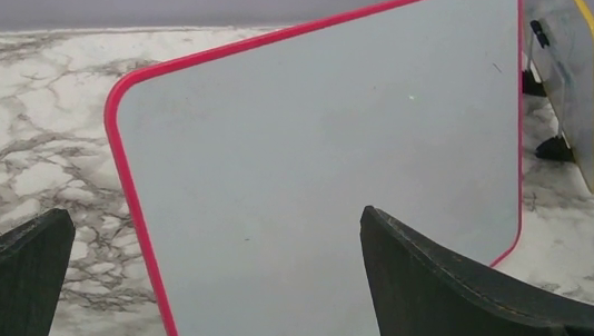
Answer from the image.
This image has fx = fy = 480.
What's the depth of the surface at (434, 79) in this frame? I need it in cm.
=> The camera is 41.8 cm from the surface at (434, 79).
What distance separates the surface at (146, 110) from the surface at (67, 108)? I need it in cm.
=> The distance is about 36.2 cm.
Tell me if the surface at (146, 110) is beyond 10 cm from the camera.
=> yes
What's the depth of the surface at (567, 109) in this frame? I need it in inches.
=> The camera is 27.1 in from the surface at (567, 109).
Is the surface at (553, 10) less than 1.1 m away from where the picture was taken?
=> yes
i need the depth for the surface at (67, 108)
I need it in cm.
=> Its depth is about 55.2 cm.
